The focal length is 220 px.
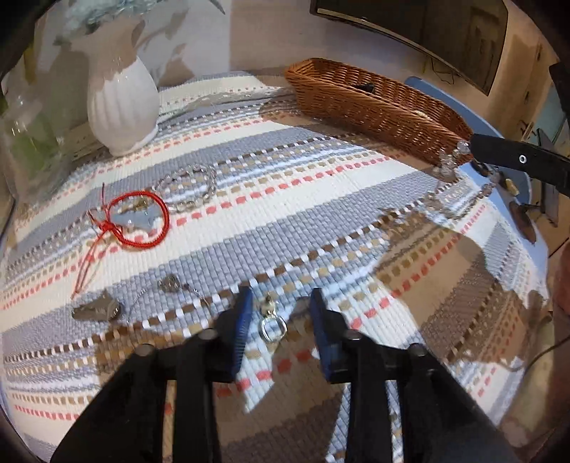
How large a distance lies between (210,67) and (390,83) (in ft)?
1.051

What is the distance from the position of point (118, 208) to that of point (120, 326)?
11.2 cm

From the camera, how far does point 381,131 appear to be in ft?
0.788

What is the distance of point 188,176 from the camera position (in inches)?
7.38

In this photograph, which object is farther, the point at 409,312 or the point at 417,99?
the point at 417,99

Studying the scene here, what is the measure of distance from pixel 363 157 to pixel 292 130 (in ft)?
0.302

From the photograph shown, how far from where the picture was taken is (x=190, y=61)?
25.1 cm

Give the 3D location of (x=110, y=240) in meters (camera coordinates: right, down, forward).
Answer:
(-0.144, 0.003, 0.141)

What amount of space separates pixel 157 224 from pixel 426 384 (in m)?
0.191

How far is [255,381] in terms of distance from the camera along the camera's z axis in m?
0.102

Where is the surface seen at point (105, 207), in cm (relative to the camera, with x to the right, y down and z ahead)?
(-17.4, -2.9, 16.0)

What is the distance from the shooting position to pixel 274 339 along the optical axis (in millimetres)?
117

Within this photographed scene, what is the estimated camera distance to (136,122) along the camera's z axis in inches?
7.11

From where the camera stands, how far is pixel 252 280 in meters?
0.137

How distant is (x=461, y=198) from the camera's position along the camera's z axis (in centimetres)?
21.2

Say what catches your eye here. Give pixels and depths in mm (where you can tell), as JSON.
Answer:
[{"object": "grey metal clip", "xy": [96, 310]}, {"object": "clear bead bracelet", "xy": [189, 189]}, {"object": "red cord bracelet", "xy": [142, 221]}, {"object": "pale charm", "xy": [271, 322], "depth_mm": 123}, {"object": "clear beaded bracelet", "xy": [449, 167]}]

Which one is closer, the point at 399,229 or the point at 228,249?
the point at 228,249

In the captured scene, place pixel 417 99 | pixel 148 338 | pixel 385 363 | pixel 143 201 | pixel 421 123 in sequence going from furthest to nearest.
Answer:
pixel 417 99
pixel 421 123
pixel 143 201
pixel 148 338
pixel 385 363
